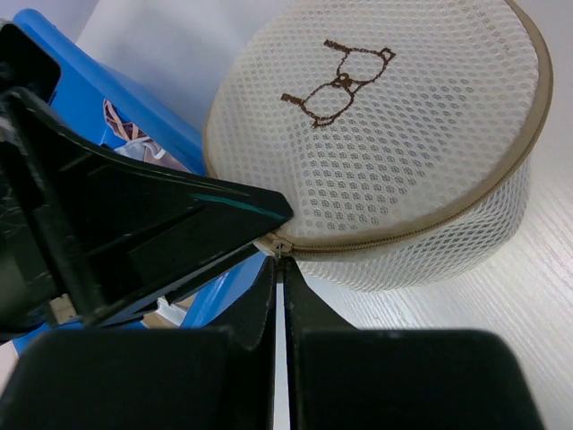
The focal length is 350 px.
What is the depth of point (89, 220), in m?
0.13
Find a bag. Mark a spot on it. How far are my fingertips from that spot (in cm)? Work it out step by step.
Where the fingertips would meet: at (280, 264), depth: about 14.9 cm
Bag: at (385, 134), depth: about 14.5 cm
Forward = object depth - fingertip depth = 14.5 - 14.9 = -0.4 cm
Right of the fingertips: about 4.4 cm
Down from the fingertips: about -5.4 cm
Distance = sqrt(forward^2 + right^2 + down^2) = sqrt((-0.4)^2 + 4.4^2 + (-5.4)^2) = 7.0 cm
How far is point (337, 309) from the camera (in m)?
0.30
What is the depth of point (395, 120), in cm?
14.7
